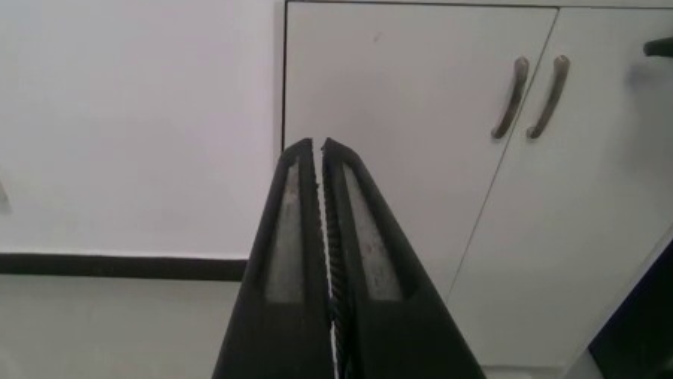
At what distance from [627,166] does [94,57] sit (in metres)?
0.68

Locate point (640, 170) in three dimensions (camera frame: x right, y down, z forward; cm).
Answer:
(31.3, -2.0, 54.6)

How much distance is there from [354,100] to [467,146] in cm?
13.2

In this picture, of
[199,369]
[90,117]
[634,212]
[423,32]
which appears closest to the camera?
[423,32]

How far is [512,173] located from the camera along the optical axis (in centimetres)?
53.9

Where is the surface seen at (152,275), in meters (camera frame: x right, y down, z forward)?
(-0.374, 0.175, 0.969)

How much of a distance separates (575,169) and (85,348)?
842mm

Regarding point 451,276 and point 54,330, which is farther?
point 54,330

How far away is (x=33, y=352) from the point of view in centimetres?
85.2

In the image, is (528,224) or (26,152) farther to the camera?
(26,152)

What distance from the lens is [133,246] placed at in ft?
3.03

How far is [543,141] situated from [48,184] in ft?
2.52

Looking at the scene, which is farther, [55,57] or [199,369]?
[199,369]

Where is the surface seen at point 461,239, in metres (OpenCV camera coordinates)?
(0.146, 0.059, 0.605)

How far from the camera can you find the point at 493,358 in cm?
80.3

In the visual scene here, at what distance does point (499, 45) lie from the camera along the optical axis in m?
0.43

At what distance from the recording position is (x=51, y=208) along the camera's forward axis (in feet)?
2.76

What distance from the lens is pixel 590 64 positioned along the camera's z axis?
45.7 centimetres

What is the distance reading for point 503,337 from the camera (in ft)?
2.51

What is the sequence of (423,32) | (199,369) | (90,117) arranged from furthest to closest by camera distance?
(199,369) > (90,117) > (423,32)

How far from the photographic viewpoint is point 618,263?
0.65m

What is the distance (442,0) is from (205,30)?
1.221 ft

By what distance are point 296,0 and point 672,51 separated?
310 millimetres
